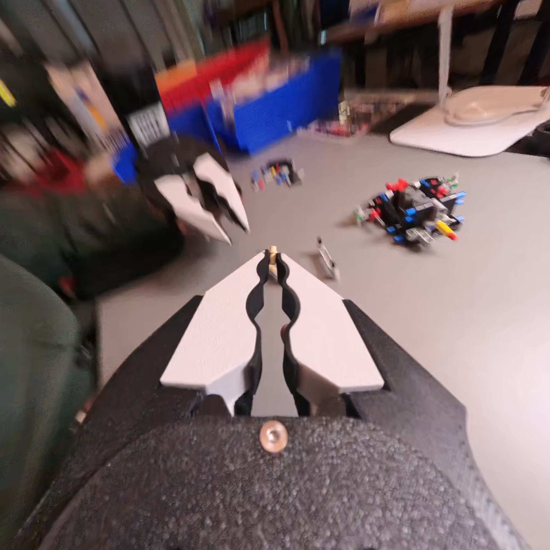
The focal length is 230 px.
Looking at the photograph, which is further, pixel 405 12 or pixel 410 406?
pixel 405 12

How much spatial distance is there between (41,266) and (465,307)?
55.3 centimetres

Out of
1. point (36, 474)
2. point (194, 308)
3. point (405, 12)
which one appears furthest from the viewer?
point (405, 12)

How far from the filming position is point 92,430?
0.177ft

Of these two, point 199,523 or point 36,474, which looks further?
point 36,474

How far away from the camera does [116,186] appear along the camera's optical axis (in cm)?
37.5

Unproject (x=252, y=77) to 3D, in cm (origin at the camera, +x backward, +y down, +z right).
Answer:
(-59.0, -50.4, -5.8)

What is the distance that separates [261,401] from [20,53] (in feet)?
21.071

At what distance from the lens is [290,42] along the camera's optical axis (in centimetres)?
279.2

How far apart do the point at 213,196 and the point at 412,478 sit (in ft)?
0.878

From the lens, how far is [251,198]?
416 mm

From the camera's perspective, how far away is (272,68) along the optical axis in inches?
23.21

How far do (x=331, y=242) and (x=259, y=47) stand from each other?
0.823 meters

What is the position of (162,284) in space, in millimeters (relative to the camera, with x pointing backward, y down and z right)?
(-327, 14, -159)

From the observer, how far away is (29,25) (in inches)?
150.10

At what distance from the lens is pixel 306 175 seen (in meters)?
0.410

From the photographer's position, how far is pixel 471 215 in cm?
24.9
